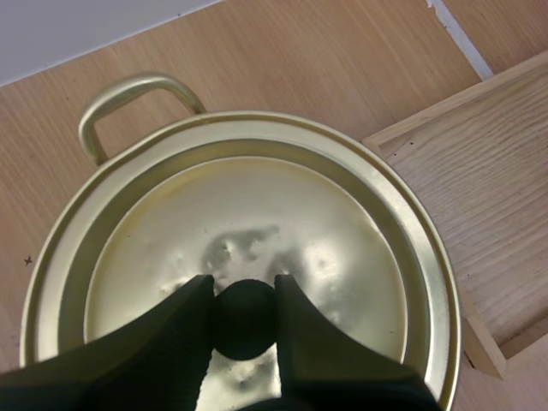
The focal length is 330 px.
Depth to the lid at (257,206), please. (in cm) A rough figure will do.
Approximately 15 centimeters.

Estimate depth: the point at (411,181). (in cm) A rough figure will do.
Approximately 22 centimeters.

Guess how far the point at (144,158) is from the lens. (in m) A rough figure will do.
Approximately 0.14 meters.

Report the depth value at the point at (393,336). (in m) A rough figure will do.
Approximately 0.14 meters.

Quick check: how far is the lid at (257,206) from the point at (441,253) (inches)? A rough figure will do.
Approximately 3 inches.

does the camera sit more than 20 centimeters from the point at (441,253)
No.

